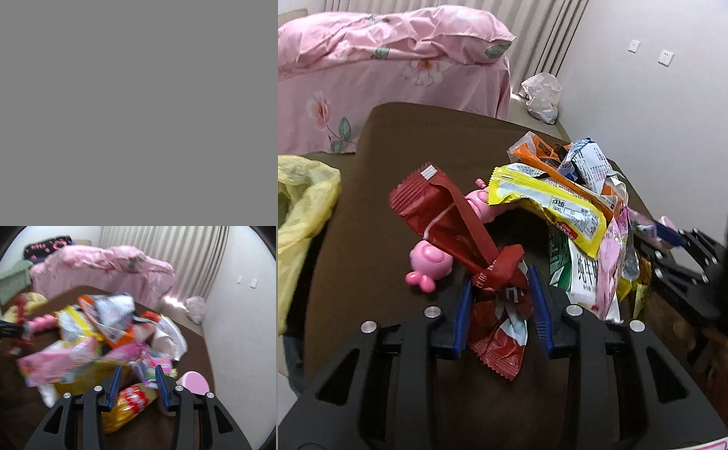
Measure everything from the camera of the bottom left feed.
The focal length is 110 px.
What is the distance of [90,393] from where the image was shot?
6.8cm

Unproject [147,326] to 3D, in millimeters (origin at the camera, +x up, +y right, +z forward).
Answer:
(27, 15, 181)

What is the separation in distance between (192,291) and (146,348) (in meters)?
2.10

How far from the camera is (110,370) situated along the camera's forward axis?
0.12 metres

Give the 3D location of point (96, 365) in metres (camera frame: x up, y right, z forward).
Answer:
(-0.025, -0.045, 0.106)

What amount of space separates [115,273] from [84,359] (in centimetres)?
43.7

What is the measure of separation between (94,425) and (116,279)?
49.7cm

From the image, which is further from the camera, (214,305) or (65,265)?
(214,305)

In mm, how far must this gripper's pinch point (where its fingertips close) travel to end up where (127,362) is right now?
18

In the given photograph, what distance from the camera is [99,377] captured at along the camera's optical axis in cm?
10.6

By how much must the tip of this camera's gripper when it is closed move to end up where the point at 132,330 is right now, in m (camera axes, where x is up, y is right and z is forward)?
(0.055, -0.009, 0.033)

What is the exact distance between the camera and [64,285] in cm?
54.9

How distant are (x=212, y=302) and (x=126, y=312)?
1.72 metres

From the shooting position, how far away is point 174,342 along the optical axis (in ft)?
0.65

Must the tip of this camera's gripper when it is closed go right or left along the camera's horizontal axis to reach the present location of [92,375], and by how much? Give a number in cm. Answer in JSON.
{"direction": "left", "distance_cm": 4.9}

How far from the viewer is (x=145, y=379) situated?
0.11 m

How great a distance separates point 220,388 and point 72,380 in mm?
836

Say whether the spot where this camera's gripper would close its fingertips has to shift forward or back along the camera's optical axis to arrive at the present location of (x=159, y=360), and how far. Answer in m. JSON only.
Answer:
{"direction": "forward", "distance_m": 0.029}

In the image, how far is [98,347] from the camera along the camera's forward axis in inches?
5.03

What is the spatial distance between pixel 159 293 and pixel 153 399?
77.1 cm

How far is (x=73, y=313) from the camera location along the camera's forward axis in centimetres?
15.8

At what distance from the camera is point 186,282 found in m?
1.67

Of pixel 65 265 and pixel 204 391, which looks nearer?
pixel 204 391

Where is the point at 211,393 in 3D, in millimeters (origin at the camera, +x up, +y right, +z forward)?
(-41, 59, 64)

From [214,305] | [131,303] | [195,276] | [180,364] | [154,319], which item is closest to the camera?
[131,303]

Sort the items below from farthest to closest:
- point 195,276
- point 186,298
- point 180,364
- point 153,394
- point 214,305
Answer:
point 186,298, point 195,276, point 214,305, point 180,364, point 153,394

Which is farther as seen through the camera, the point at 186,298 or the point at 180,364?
the point at 186,298
